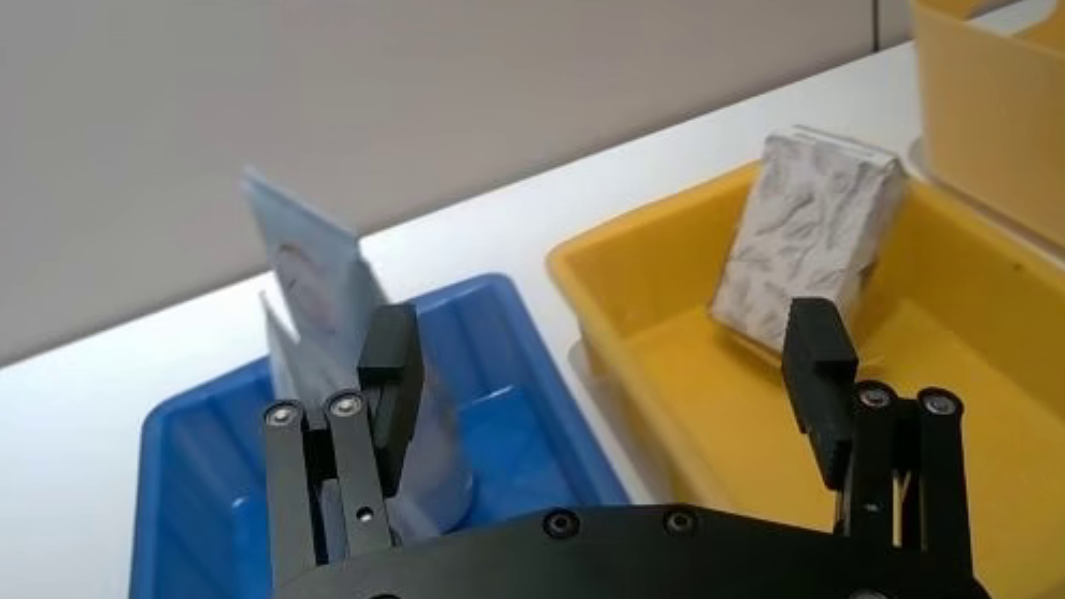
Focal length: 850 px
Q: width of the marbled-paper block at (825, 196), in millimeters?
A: The width of the marbled-paper block at (825, 196) is 60 mm.
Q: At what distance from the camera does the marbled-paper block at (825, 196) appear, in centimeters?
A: The estimated depth of the marbled-paper block at (825, 196) from the camera is 37.5 cm.
